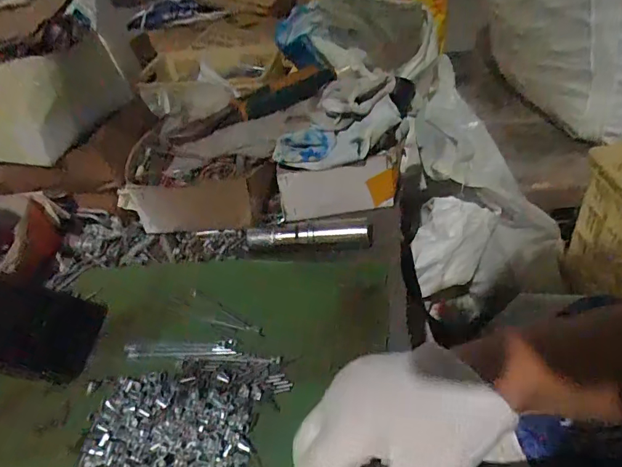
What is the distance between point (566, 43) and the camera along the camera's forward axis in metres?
0.996

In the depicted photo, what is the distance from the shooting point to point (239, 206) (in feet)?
1.515

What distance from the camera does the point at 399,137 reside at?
456 mm

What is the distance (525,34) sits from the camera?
3.665 ft

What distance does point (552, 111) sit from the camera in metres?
1.185

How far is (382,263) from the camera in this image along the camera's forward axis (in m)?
0.429

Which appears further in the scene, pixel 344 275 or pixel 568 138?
pixel 568 138

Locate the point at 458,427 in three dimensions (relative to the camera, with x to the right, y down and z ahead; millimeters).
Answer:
(72, 95, 219)

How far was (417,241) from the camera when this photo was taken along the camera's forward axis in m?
0.691

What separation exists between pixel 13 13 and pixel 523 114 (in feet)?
3.863

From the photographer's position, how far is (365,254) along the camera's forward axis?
1.418ft

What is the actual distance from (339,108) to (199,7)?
1.572 meters

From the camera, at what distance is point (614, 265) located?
74.9 cm

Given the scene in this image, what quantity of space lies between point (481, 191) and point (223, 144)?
13.65 inches

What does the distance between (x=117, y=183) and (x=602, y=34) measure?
104.0cm

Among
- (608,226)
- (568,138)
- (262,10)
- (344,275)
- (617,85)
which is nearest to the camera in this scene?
(344,275)

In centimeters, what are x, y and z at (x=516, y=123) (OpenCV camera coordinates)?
(57.1, -30.5, 123.9)

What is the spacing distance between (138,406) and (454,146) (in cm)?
51.4

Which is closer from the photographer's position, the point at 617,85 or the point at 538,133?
the point at 617,85

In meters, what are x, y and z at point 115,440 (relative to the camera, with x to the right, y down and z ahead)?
(-0.136, 0.144, 0.312)

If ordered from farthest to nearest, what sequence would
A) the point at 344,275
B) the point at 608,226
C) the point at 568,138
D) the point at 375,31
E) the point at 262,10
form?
the point at 262,10
the point at 568,138
the point at 375,31
the point at 608,226
the point at 344,275

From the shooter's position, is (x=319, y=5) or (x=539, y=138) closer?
(x=319, y=5)

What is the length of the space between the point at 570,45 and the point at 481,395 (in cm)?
105.6
